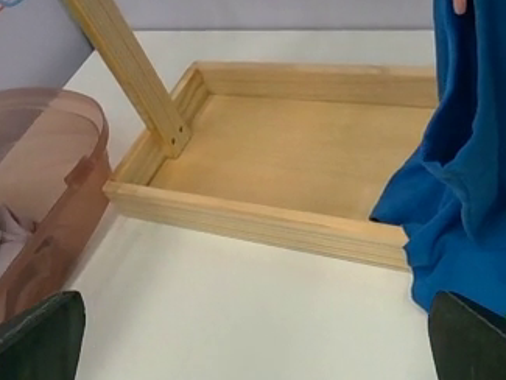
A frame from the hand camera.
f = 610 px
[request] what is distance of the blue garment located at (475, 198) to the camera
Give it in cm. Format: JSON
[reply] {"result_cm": 42.8}
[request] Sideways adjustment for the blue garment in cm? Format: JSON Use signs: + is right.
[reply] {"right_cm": 15.3}
